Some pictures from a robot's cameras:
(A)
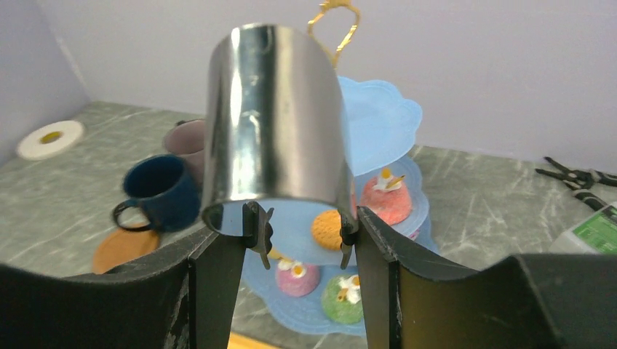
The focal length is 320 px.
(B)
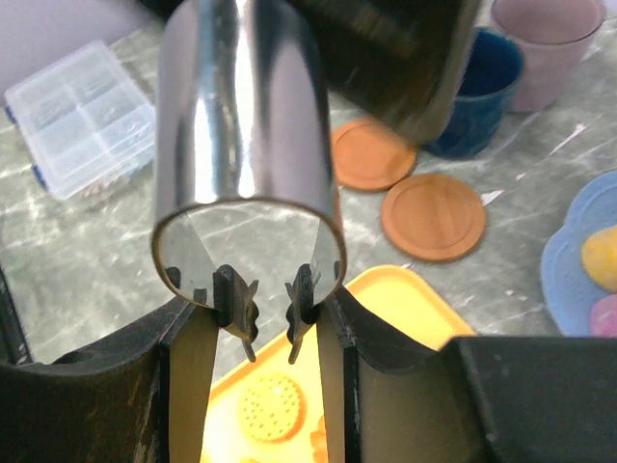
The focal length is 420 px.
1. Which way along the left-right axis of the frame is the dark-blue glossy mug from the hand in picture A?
left
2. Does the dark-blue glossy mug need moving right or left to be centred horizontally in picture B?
left
